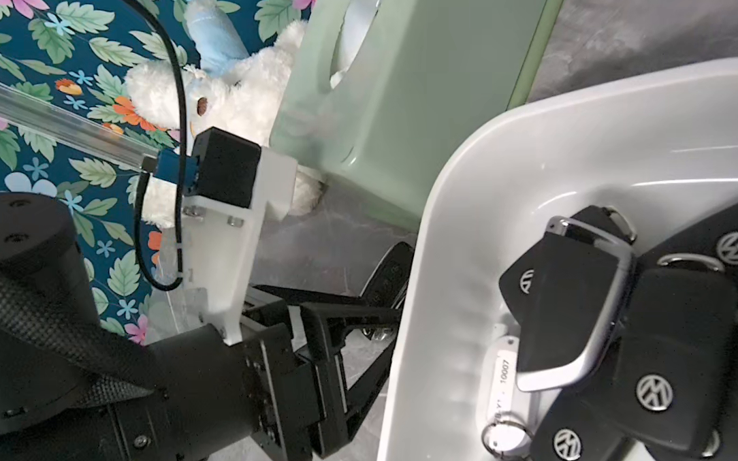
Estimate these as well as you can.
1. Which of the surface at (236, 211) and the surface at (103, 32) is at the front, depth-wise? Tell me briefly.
The nearer one is the surface at (236, 211).
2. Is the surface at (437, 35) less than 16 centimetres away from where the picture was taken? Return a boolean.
False
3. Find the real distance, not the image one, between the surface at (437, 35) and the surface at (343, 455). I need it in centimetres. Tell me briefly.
That's roughly 25.9 centimetres.
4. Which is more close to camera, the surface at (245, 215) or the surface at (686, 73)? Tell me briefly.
Going with the surface at (686, 73).
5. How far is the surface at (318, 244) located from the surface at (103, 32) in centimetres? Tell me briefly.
I get 40.9 centimetres.
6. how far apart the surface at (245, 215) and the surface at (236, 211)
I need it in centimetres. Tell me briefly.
About 0.4 centimetres, straight-line.
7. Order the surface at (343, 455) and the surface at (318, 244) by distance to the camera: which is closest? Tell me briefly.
That would be the surface at (343, 455).
